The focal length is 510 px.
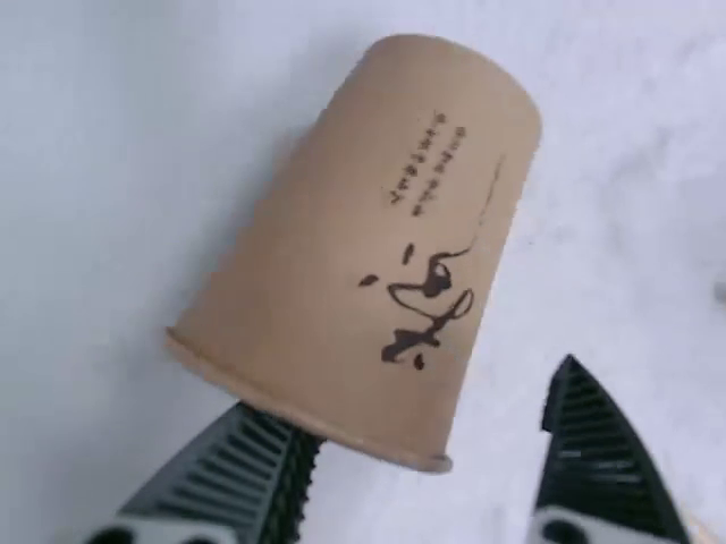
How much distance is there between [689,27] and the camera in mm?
137

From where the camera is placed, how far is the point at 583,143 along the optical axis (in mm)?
142

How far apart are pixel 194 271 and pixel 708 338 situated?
148 millimetres

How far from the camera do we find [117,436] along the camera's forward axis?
0.534 feet

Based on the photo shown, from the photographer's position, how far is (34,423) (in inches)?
6.52

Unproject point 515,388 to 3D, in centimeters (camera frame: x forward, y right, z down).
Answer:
(15.0, 4.8, 3.6)

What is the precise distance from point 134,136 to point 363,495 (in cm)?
12.9

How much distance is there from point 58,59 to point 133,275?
6.9 cm

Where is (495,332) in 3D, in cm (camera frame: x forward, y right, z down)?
(14.9, 4.2, 1.9)

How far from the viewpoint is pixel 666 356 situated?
145mm

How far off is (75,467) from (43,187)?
0.292 ft

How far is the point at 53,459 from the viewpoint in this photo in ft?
0.545

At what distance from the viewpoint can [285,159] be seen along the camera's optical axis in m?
0.151

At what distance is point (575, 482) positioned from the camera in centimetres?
8.6

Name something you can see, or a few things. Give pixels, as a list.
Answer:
- brown paper cup [374, 238]
